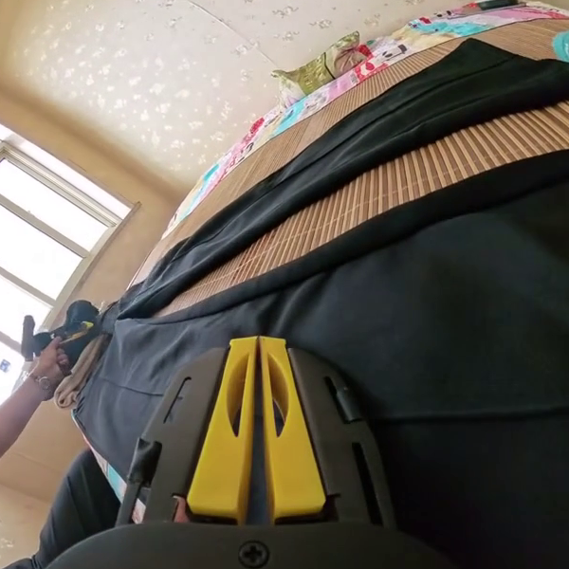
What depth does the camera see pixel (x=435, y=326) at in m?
0.14
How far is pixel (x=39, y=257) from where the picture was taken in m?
1.65
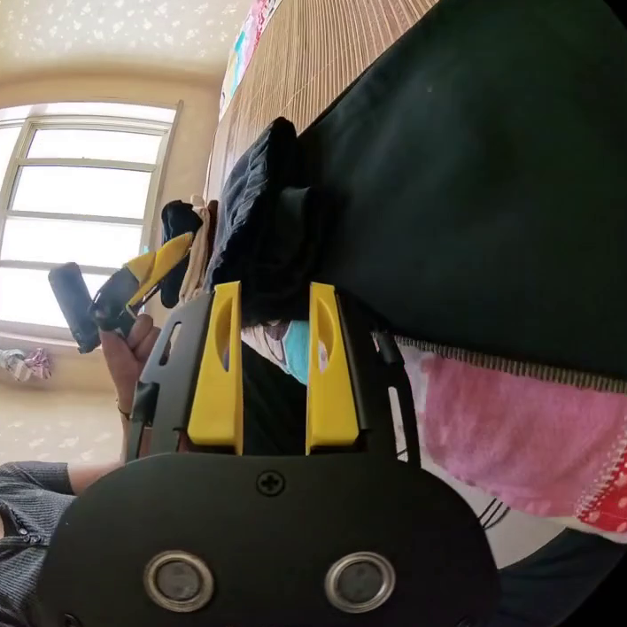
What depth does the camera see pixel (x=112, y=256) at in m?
1.58
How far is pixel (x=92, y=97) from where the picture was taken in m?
1.00
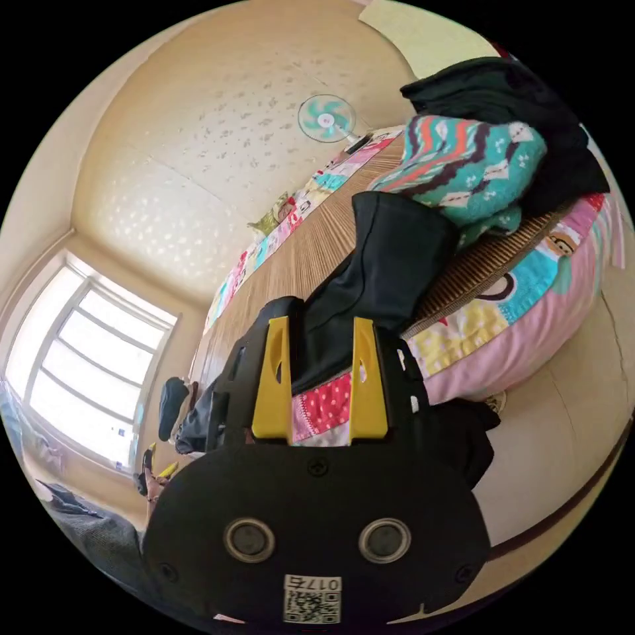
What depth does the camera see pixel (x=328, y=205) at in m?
0.85
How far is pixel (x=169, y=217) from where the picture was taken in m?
1.49
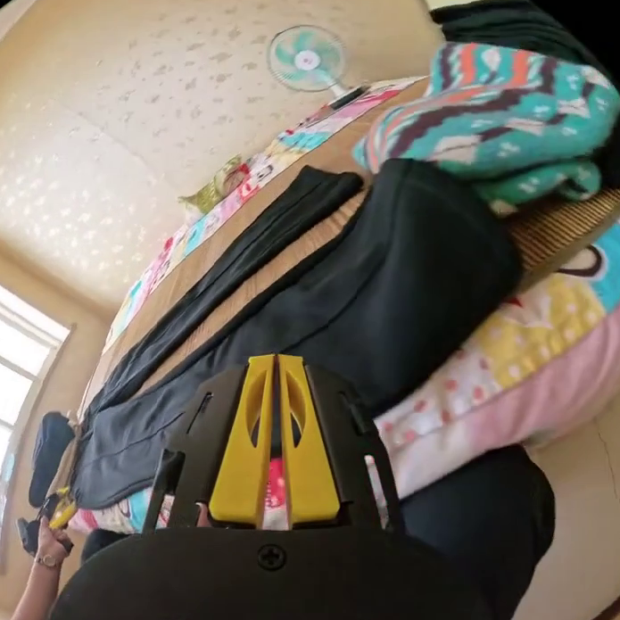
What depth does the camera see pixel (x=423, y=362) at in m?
0.21
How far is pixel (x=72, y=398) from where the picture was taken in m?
1.38
